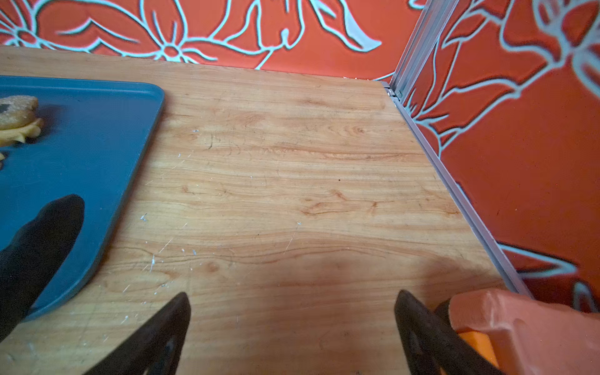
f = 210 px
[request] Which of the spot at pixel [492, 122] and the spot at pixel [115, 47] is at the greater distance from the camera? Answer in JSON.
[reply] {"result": "spot at pixel [115, 47]"}
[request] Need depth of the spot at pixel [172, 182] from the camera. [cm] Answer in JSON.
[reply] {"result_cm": 21.6}
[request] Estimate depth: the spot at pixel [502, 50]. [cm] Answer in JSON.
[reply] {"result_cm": 27.2}
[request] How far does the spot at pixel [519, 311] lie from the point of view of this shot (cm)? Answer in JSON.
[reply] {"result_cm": 12.3}
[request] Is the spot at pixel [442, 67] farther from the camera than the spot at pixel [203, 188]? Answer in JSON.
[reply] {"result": true}
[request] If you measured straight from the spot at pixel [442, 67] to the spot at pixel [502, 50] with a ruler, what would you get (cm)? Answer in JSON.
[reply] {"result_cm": 10.0}
